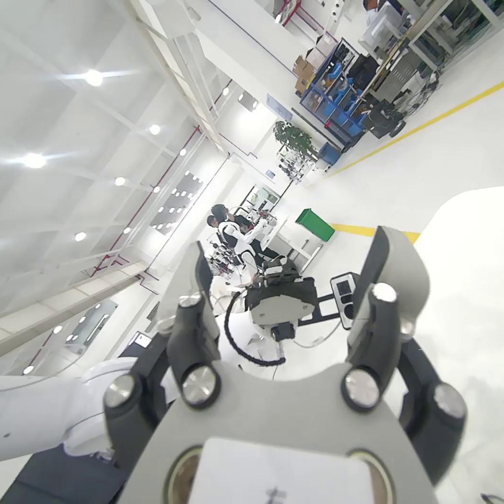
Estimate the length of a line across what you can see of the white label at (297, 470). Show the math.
Real size ~ 3.7 cm
Endpoints: (197, 470), (369, 470)
Size in pixels = 369 - 197 = 172 px
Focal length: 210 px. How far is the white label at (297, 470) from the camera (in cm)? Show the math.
Depth = focal length * real size / size in pixels = 210 * 3.7 / 172 = 4.5 cm
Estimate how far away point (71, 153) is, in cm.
370.3
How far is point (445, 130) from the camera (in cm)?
205.3
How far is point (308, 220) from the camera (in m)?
2.83
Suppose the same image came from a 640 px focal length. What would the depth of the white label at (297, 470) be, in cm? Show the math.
Depth = focal length * real size / size in pixels = 640 * 3.7 / 172 = 13.8 cm
